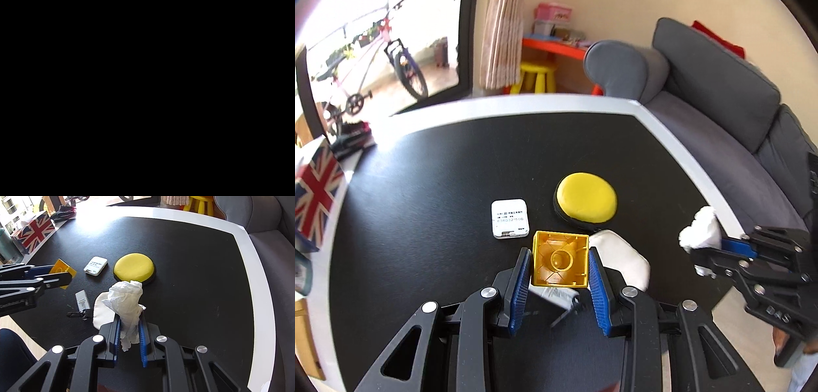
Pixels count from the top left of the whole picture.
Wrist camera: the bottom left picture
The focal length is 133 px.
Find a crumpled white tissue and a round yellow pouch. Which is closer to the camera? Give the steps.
Crumpled white tissue: pixel (127, 302), depth ~ 10.1 cm
Round yellow pouch: pixel (133, 269), depth ~ 23.2 cm
Compare the depths: 10.1 < 23.2
Closer to the camera: crumpled white tissue
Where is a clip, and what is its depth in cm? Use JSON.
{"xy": [86, 314], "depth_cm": 20.6}
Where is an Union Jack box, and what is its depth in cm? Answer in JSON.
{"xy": [36, 232], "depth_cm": 38.8}
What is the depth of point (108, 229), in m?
0.379
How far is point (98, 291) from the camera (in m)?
0.250
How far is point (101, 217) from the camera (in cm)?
44.3
